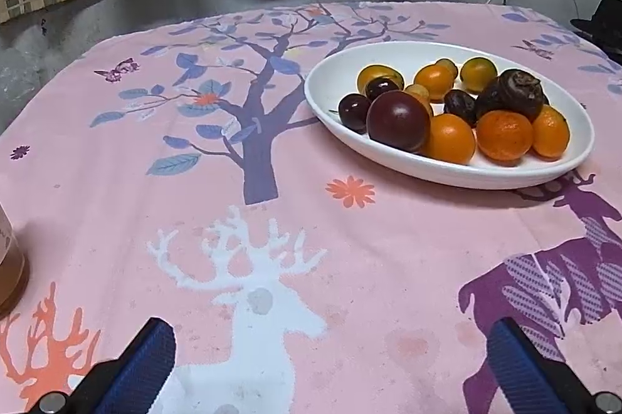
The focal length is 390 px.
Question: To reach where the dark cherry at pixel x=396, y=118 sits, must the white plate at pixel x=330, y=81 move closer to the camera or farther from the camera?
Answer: closer

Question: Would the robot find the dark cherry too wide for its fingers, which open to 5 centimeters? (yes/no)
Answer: no

